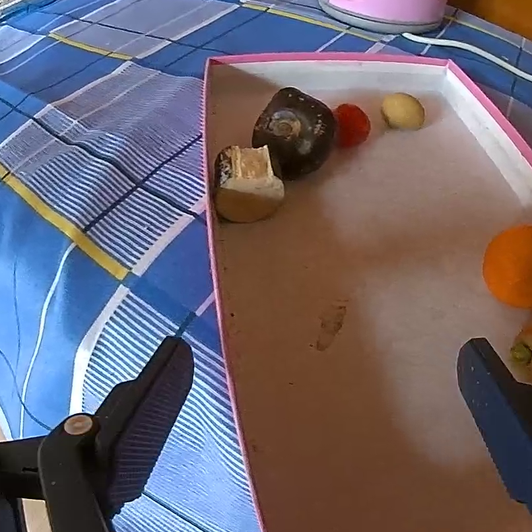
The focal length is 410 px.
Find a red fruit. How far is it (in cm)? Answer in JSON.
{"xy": [352, 124], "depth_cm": 23.4}
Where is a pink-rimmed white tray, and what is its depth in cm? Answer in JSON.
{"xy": [433, 71], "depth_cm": 29.0}
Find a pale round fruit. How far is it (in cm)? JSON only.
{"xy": [402, 111], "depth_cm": 24.5}
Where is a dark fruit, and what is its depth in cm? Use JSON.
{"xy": [293, 131], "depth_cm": 20.9}
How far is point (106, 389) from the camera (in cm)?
15.0
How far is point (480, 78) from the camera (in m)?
0.340
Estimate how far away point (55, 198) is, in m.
0.194
